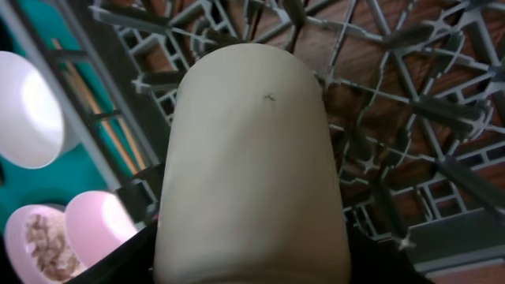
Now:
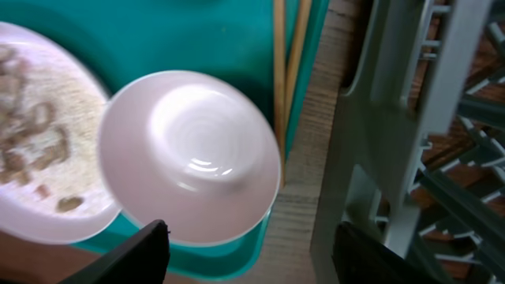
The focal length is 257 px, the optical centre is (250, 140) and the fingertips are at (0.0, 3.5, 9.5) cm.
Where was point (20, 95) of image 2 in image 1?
[47, 237]
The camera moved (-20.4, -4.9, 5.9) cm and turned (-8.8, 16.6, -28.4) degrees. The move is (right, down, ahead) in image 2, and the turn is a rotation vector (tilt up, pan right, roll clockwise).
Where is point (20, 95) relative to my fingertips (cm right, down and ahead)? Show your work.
Match in image 1: (47, 237)
Lens distortion: small
Corrected for the turn = (47, 237) rotated by (8.8, -16.6, 28.4) degrees = (-131, 56)
Disparity in x = -131 - 20 = -151 px
Pixels from centre = -131 - 250 = -381 px
Depth = (focal length * move right - pixels from centre * move ahead) / disparity = (257 * (-20.4) - (-381) * 5.9) / (-151) = (-5242.8 - (-2247.9)) / (-151) = -2994.9 / (-151) = 19.8 cm
Right of the camera: about -18.0 cm
Down from the camera: about -3.6 cm
From the fingertips = (right, down, depth) - fingertips = (-18.0, -3.6, 19.8) - (0.0, 3.5, 9.5) = (-18.0, -7.1, 10.3) cm
If I closed now, would that point be between the fingertips? no
